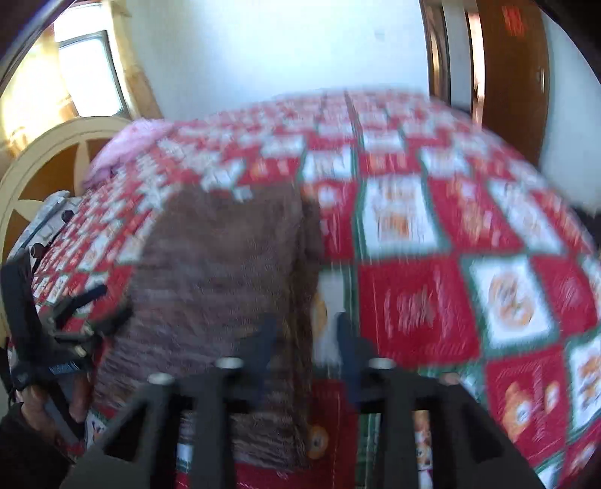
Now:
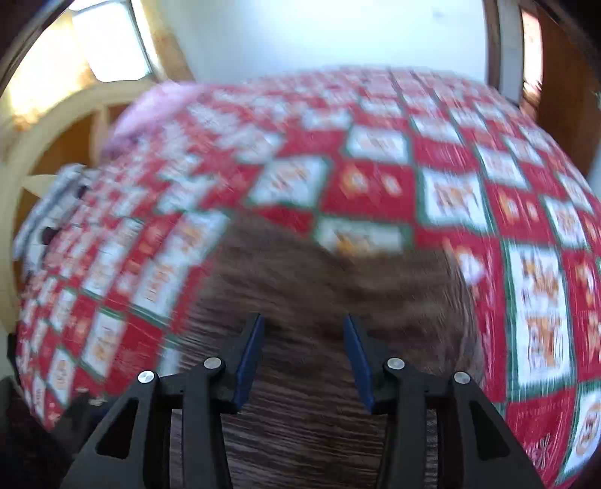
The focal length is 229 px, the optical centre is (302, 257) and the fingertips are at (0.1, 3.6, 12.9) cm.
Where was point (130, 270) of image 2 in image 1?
[116, 245]
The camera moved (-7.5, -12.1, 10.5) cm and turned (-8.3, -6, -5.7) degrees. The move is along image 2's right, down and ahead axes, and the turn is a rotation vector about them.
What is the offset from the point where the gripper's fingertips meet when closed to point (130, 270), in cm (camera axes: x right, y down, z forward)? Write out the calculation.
Match in image 1: (116, 245)
Lens distortion: too large to triangulate
Depth ≈ 24.8 cm
Right of the camera ≈ -23.5 cm
Down from the camera ≈ 1.8 cm
Offset = (right, down, depth) − fingertips = (-23.5, 1.8, 24.8) − (0.1, 3.6, 12.9) = (-23.6, -1.8, 11.9) cm
Is that point where the fingertips would close? no
